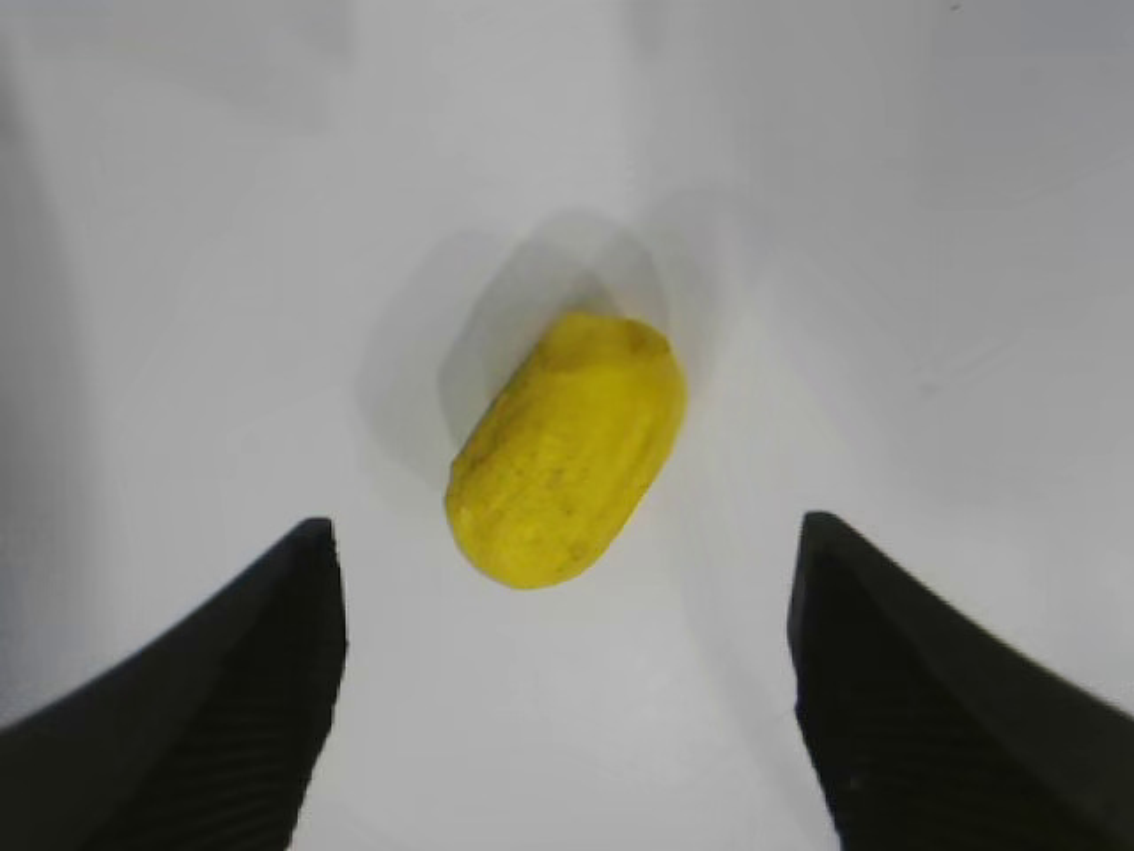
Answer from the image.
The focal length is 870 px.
To grasp the yellow lemon, the gripper must open about 0.04 m.
The estimated length of the yellow lemon is 0.07 m.
